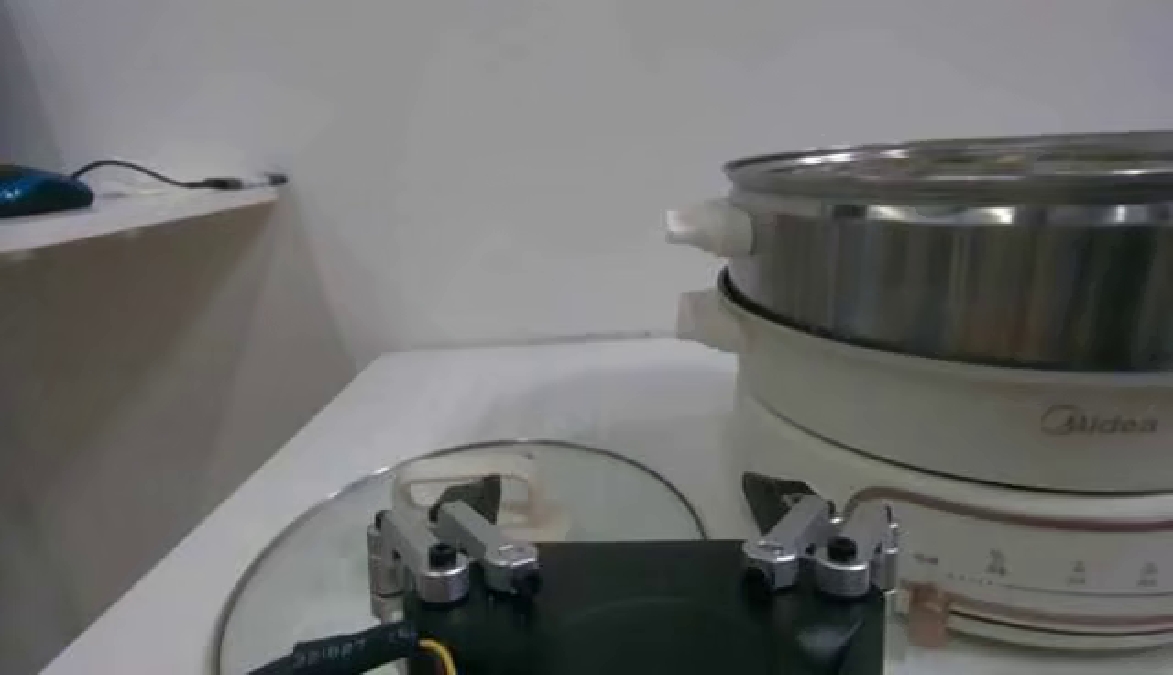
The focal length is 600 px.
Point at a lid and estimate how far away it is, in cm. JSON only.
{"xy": [580, 496], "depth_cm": 42.7}
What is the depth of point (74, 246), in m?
0.728
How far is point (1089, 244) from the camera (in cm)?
21.1
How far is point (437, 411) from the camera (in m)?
0.578
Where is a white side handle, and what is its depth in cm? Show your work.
Position in the image: (710, 226)
Edges: (668, 227), (752, 227)
Apparent span = 752 - 668 = 84 px
Actual span ≈ 4.5 cm
Depth = focal length · actual span / apparent span = 600 · 4.5 / 84 = 32.1 cm
